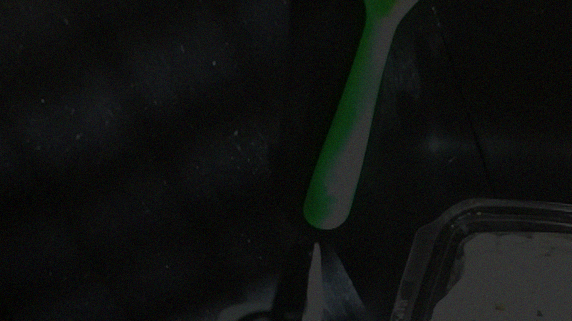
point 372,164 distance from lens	11.2 inches.
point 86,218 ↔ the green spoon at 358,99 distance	5.4 inches.
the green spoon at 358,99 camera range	10.3 inches.
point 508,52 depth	10.4 inches.
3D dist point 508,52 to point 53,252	9.1 inches.
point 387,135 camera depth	11.0 inches.
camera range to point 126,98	10.6 inches.
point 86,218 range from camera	11.5 inches.
